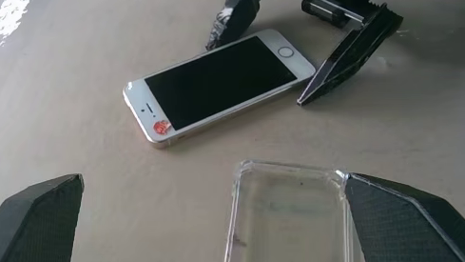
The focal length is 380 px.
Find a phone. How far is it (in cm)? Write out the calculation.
Position in the image: (178, 101)
Opposite edges: (137, 119), (293, 47)
Apparent span = √((293 - 137)² + (119 - 47)²) = 172 px
True span ≈ 12.1 cm
Depth = focal length × true span / apparent span = 380 × 12.1 / 172 = 26.7 cm
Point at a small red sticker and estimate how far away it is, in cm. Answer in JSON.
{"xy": [162, 126], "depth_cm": 23.5}
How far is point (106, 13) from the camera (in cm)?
32.1
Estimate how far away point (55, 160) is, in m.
0.23
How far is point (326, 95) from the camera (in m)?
0.24
